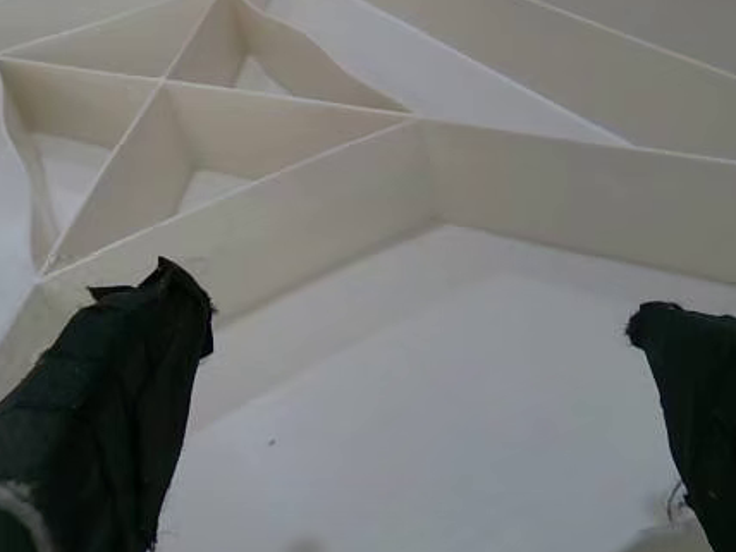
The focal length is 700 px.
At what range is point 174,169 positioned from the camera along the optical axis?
0.748 ft

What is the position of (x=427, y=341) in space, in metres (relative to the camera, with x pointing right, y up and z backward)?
(0.014, -0.015, -0.165)

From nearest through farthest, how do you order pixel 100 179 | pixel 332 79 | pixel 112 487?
pixel 112 487 → pixel 100 179 → pixel 332 79

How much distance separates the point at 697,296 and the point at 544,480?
62 mm

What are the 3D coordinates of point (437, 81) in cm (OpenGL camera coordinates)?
(2.7, 7.4, -26.2)

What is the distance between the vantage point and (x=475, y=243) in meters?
0.188

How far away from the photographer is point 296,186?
0.608ft

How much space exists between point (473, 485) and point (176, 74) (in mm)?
181

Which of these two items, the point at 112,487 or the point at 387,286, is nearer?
the point at 112,487

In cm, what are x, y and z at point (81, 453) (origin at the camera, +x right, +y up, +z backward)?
(-2.6, -1.6, -6.6)

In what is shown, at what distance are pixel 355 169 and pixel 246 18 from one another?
0.462ft

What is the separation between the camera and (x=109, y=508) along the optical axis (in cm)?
7.1

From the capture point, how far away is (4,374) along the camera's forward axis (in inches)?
6.22

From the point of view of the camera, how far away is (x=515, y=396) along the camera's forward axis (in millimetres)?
150

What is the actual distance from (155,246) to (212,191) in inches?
2.25

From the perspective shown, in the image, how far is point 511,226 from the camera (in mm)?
188

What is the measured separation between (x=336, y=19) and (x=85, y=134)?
127 millimetres

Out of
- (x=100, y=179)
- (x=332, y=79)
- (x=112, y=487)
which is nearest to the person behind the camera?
(x=112, y=487)

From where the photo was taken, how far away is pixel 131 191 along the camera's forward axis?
20.7 cm

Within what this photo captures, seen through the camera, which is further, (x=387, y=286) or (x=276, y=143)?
(x=276, y=143)

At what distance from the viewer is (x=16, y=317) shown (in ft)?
0.541

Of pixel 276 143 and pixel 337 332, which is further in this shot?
pixel 276 143
